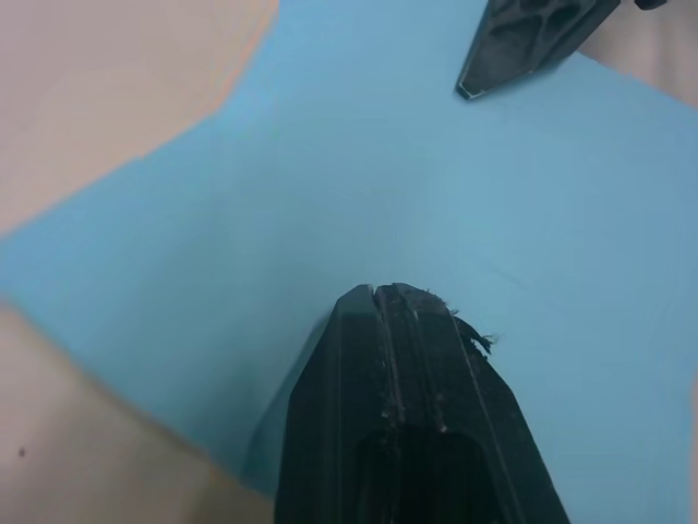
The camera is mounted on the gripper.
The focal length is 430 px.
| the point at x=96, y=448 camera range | 8.0 centimeters. |
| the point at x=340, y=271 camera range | 10.1 centimeters. |
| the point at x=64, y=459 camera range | 8.0 centimeters. |
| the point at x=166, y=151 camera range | 10.6 centimeters. |
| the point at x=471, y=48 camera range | 13.2 centimeters. |
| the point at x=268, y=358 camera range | 8.9 centimeters. |
